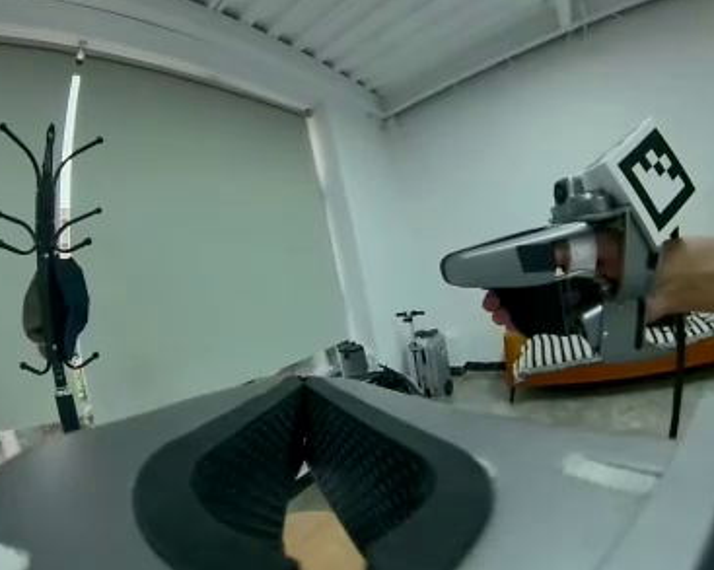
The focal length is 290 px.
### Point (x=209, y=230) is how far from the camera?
About 1431 mm.

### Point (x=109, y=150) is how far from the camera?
About 1008 mm.

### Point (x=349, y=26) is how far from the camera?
About 1675 mm.

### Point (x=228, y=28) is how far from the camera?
About 1284 mm.

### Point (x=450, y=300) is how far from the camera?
About 2824 mm.

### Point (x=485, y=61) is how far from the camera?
About 2127 mm.

